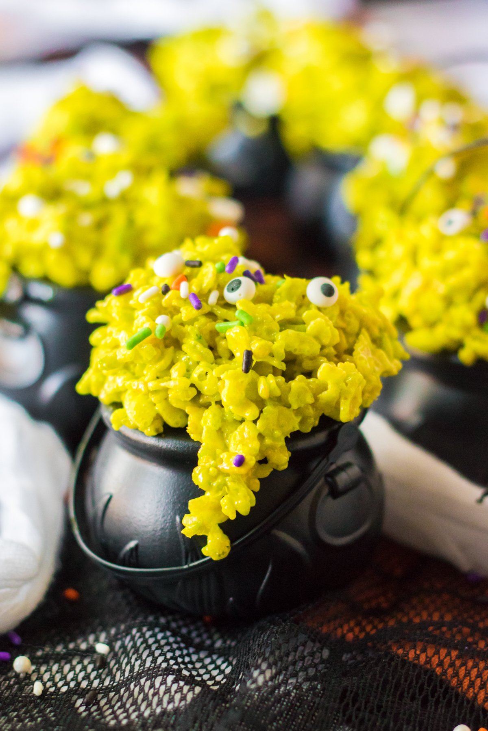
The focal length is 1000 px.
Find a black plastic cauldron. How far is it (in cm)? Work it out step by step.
Location: (265, 541)
Endpoints: (72, 513), (380, 526)
Size in the image = √((380 − 72)² + (526 − 513)²) = 308 px
True size ≈ 7.1 cm
Distance = focal length × true size / size in the image = 1000 × 7.1 / 308 = 23.1 cm
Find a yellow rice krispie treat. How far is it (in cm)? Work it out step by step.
Location: (236, 365)
Endpoints: (89, 368), (399, 362)
Size in the image = √((399 − 89)² + (368 − 362)²) = 310 px
True size ≈ 6.9 cm
Distance = focal length × true size / size in the image = 1000 × 6.9 / 310 = 22.3 cm
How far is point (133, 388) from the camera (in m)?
0.223
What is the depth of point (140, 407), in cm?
22.0
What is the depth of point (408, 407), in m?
0.273
